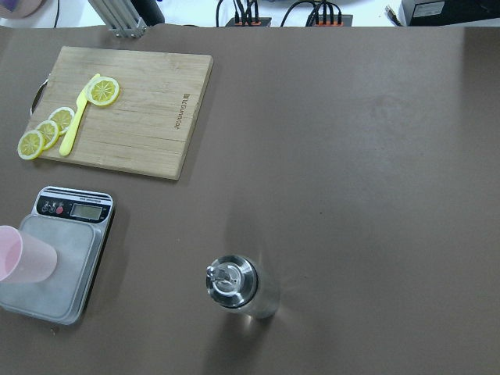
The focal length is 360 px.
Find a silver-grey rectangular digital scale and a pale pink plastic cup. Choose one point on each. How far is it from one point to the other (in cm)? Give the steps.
Silver-grey rectangular digital scale: at (70, 219), depth ≈ 58.9 cm
Pale pink plastic cup: at (28, 259), depth ≈ 49.2 cm
Offset in the image plane ≈ 4.8 cm
Depth offset = 58.9 - 49.2 = 9.7 cm
Distance = √(offset in the image plane² + depth offset²) = √(4.8² + 9.7²) = 10.8 cm
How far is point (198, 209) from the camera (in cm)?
56.9
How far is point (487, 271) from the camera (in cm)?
46.3
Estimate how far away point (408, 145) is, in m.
0.538
